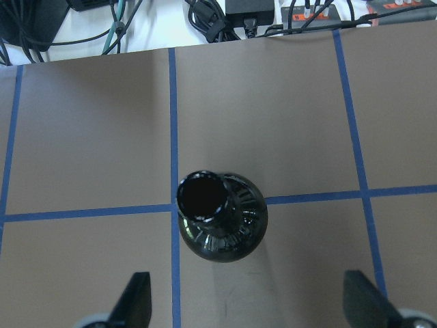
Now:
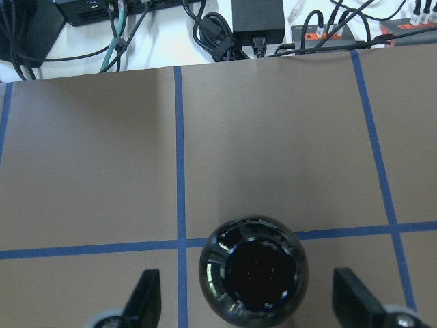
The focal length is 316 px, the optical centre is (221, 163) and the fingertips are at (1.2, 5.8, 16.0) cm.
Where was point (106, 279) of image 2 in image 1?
[110, 238]
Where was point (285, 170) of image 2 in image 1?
[267, 142]
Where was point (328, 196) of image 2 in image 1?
[306, 165]
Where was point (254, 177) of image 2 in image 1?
[239, 148]
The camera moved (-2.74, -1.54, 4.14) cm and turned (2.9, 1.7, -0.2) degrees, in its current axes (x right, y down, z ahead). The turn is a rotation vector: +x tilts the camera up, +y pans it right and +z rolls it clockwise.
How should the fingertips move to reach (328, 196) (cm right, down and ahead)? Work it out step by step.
In image 1: (306, 165)
Lens distortion: small
With the camera's turn undone = (306, 165) rotated by (-2.9, -1.7, 0.2) degrees = (296, 181)
Parallax in x = 296 - 328 = -32 px
Pixels from centre = 296 - 221 = 75 px
Depth = (focal length * move right - pixels from centre * move ahead) / parallax = (316 * (-2.74) - 75 * 4.14) / (-32) = (-865.84 - 310.5) / (-32) = -1176.34 / (-32) = 36.8 cm
Right of the camera = (x - centre x) * depth / focal length = (328 - 221) * 36.8 / 316 = 12.5 cm
Down from the camera = (y - centre y) * depth / focal length = (196 - 163) * 36.8 / 316 = 3.8 cm
From the fingertips = (right, down, depth) - fingertips = (12.5, 3.8, 36.8) - (1.2, 5.8, 16.0) = (11.3, -2.0, 20.8) cm
Between the fingers? no
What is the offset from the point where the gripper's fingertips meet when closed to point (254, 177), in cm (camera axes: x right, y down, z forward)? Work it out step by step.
In image 1: (239, 148)
Lens distortion: small
With the camera's turn undone = (239, 148) rotated by (-2.9, -1.7, 0.2) degrees = (230, 164)
Parallax in x = 230 - 254 = -24 px
Pixels from centre = 230 - 221 = 9 px
Depth = (focal length * move right - pixels from centre * move ahead) / parallax = (316 * (-2.74) - 9 * 4.14) / (-24) = (-865.84 - 37.26) / (-24) = -903.1 / (-24) = 37.6 cm
Right of the camera = (x - centre x) * depth / focal length = (254 - 221) * 37.6 / 316 = 3.9 cm
Down from the camera = (y - centre y) * depth / focal length = (177 - 163) * 37.6 / 316 = 1.7 cm
From the fingertips = (right, down, depth) - fingertips = (3.9, 1.7, 37.6) - (1.2, 5.8, 16.0) = (2.7, -4.1, 21.6) cm
Between the fingers? no
